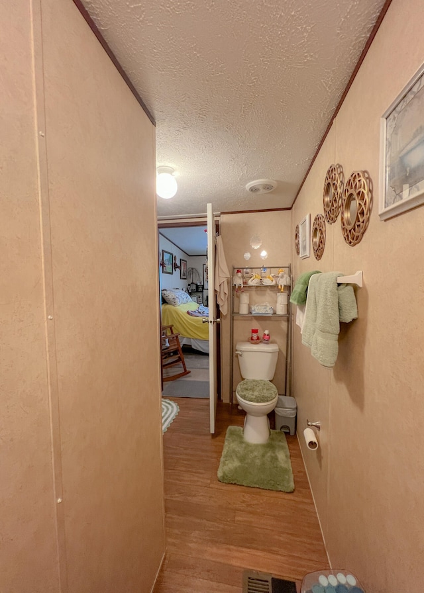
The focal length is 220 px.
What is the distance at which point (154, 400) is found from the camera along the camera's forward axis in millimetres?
1088

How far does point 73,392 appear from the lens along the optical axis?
1.99 ft

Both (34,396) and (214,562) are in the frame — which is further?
(214,562)

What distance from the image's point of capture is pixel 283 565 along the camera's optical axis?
1108 millimetres

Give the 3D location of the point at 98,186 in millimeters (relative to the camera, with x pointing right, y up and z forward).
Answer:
(-354, 342, 698)

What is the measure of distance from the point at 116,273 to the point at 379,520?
3.83 feet

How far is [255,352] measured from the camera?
2305 mm

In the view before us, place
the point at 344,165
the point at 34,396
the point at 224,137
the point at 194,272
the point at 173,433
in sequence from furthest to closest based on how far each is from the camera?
1. the point at 194,272
2. the point at 173,433
3. the point at 224,137
4. the point at 344,165
5. the point at 34,396

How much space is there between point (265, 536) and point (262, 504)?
18 cm

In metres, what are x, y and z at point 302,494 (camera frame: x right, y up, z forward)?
(0.60, -1.31, 1.48)

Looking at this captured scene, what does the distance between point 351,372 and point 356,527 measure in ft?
1.87

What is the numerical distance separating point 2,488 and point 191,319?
3.63m

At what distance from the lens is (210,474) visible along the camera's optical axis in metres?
1.65

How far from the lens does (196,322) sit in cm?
404

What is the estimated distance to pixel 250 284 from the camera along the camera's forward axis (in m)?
2.43

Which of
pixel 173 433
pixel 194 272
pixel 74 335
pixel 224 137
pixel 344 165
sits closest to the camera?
pixel 74 335

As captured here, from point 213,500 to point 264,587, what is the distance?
565mm

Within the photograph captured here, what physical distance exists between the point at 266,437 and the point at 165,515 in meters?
0.95

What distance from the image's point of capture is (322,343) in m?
0.91

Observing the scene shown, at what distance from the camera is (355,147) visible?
88 centimetres

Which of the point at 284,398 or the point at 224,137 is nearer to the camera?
the point at 224,137

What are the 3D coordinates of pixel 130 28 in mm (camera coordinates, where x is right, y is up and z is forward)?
(-258, 844, 705)

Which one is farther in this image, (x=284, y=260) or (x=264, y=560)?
(x=284, y=260)
